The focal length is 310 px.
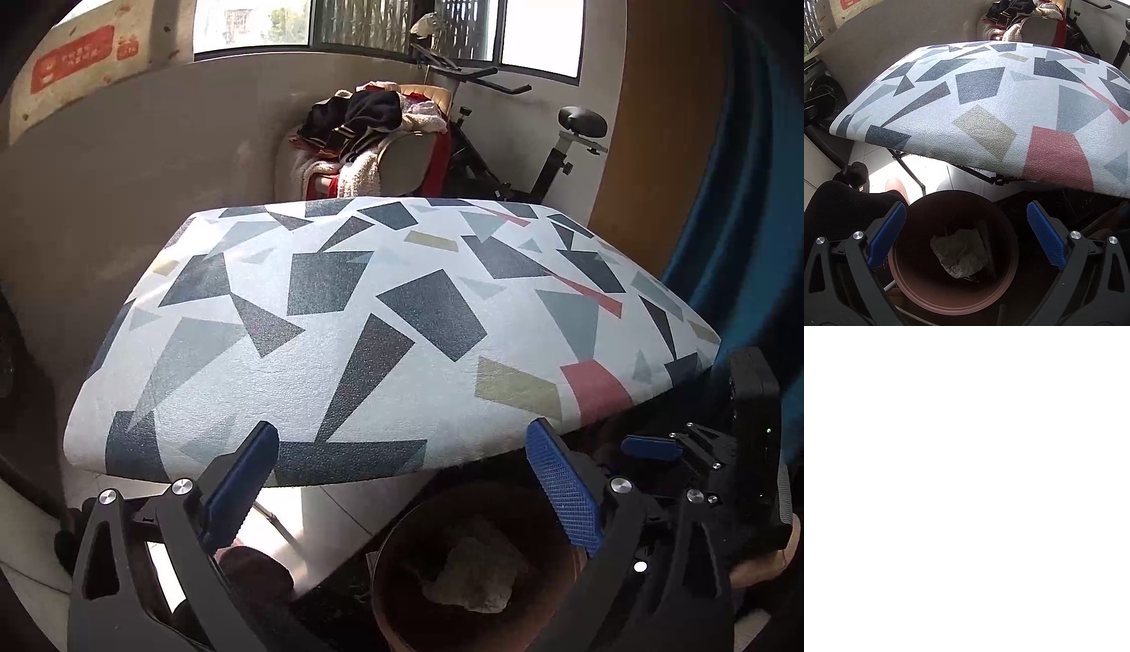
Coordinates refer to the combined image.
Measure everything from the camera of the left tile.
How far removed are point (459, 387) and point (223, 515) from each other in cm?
22.4

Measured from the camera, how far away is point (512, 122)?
118.5 cm

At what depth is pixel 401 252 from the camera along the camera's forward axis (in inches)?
17.46

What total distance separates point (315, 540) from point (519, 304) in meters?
0.61

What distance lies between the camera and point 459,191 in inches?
51.86

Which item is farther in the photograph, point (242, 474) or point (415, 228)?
point (415, 228)

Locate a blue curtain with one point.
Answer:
[745,201]

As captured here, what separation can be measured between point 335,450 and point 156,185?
3.900 ft

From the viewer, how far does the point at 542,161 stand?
119.2cm

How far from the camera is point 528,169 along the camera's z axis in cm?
126.2

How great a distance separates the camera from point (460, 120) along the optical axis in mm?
1135

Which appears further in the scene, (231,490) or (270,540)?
(270,540)

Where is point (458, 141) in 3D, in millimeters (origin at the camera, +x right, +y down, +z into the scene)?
(265, -868, 1183)

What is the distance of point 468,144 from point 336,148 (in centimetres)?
60.4

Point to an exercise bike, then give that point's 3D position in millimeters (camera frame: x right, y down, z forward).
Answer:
[553,151], at (595, -711, 939)

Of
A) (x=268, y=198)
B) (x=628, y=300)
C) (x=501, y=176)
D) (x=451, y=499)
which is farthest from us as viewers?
(x=501, y=176)

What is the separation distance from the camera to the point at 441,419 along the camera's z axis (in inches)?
9.48

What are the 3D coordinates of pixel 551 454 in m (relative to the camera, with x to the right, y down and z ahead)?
(0.052, 0.042, 0.092)

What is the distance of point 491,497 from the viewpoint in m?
0.35
